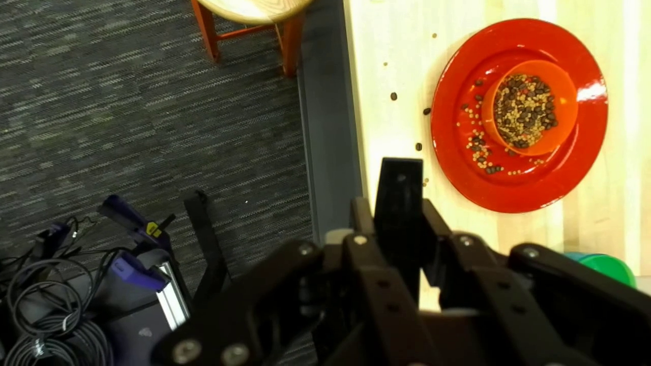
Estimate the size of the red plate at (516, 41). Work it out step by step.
Real size ≈ 25.8 cm
Opposite edges: (509, 212), (529, 19)
Apparent size = √((529 - 509)² + (212 - 19)²) = 194 px
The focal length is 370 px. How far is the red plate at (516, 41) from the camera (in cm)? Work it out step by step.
Depth = focal length × real size / apparent size = 370 × 25.8 / 194 = 49.2 cm
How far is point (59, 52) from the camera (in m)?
1.35
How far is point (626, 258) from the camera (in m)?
0.58
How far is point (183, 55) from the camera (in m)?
1.41
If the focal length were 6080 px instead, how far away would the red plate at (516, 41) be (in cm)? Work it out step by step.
Depth = focal length × real size / apparent size = 6080 × 25.8 / 194 = 808.6 cm
